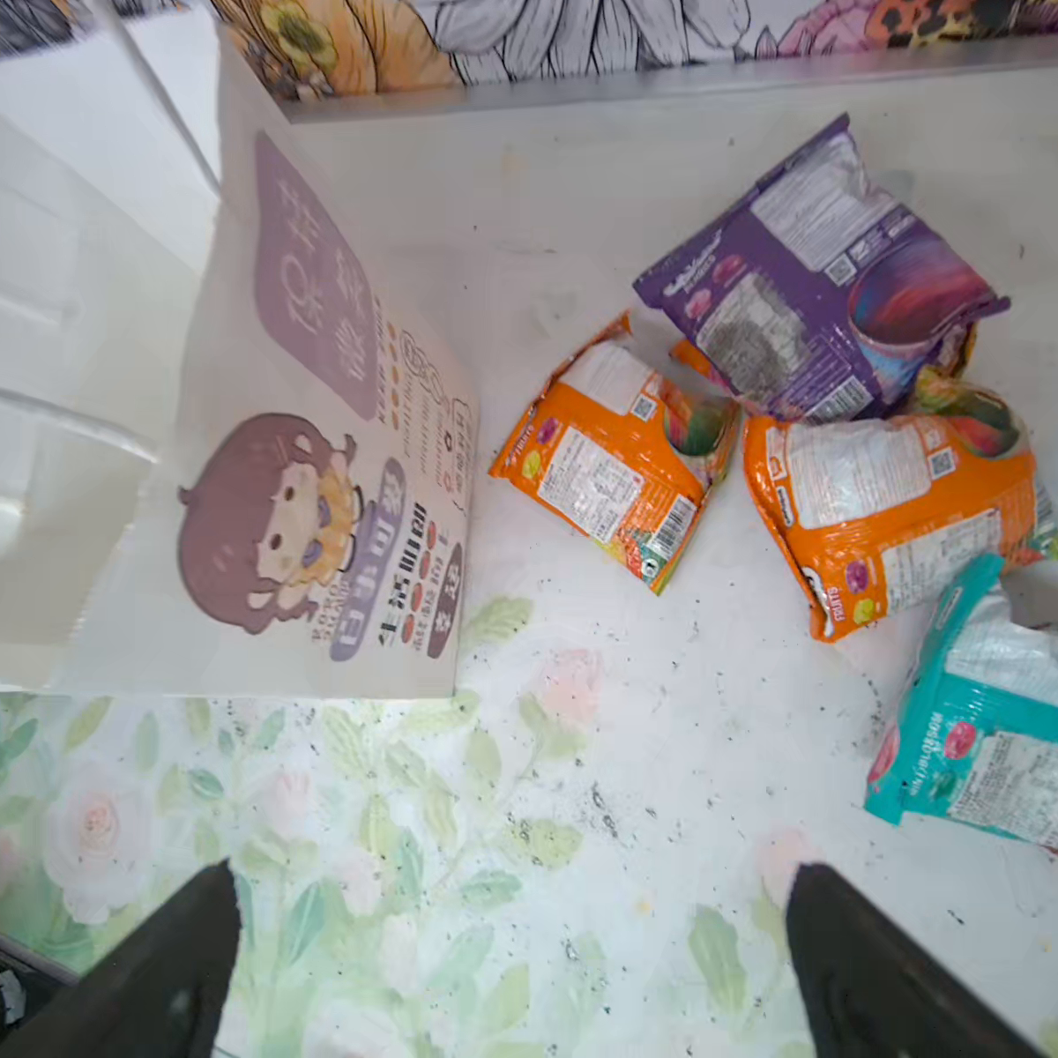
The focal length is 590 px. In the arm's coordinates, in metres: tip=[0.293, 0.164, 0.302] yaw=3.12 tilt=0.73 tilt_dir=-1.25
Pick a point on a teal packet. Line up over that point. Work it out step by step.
Teal packet: pixel (1039, 732)
Spot straight below the gripper: (643, 749)
Offset right in the picture: about 0.187 m
Offset up in the picture: about 0.015 m
Picture right, in the arm's axes = (cos(yaw), sin(yaw)) = (cos(3.12), sin(3.12)) = (-1.000, 0.022)
Picture up, in the arm's axes = (-sin(yaw), cos(yaw)) = (-0.022, -1.000)
Move = offset right * picture right + offset up * picture up = 0.187 * (-1.000, 0.022) + 0.015 * (-0.022, -1.000) = (-0.187, -0.011) m
New position = tip + move = (0.293, 0.164) + (-0.187, -0.011) = (0.106, 0.153) m
Length of the move = sqrt((-0.187)^2 + (-0.011)^2) = 0.187 m
Lined up before the move (within 0.02 m)? 0.187 >= 0.02, so no
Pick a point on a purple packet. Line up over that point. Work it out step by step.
Purple packet: pixel (818, 276)
Spot straight below the gripper: (643, 749)
Offset right in the picture: about 0.111 m
Offset up in the picture: about 0.238 m
Picture right, in the arm's axes = (cos(yaw), sin(yaw)) = (cos(3.12), sin(3.12)) = (-1.000, 0.022)
Picture up, in the arm's axes = (-sin(yaw), cos(yaw)) = (-0.022, -1.000)
Move = offset right * picture right + offset up * picture up = 0.111 * (-1.000, 0.022) + 0.238 * (-0.022, -1.000) = (-0.116, -0.236) m
New position = tip + move = (0.293, 0.164) + (-0.116, -0.236) = (0.177, -0.072) m
Length of the move = sqrt((-0.116)^2 + (-0.236)^2) = 0.263 m
Lined up before the move (within 0.02 m)? 0.263 >= 0.02, so no
